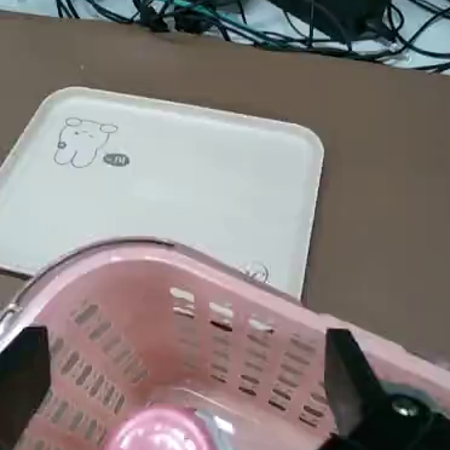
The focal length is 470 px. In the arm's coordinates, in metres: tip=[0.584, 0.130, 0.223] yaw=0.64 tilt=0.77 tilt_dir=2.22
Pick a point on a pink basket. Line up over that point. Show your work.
Pink basket: at (153, 322)
Spot straight below the gripper: (210, 439)
Gap right in the image ≈ -0.030 m
Gap up in the image ≈ 0.045 m
Image right, in the arm's axes = (cos(yaw), sin(yaw)) = (cos(0.64), sin(0.64)) = (0.802, 0.597)
Image up, in the arm's axes = (-sin(yaw), cos(yaw)) = (-0.597, 0.802)
Move = gap right × image right + gap up × image up = -0.030 × (0.802, 0.597) + 0.045 × (-0.597, 0.802) = (-0.051, 0.018) m
Target = tip + move = (0.584, 0.130) + (-0.051, 0.018) = (0.533, 0.148) m
Distance to move = √((-0.051)² + 0.018²) = 0.054 m
Lined up to begin with (within 0.02 m)? 0.054 ≥ 0.02, so no
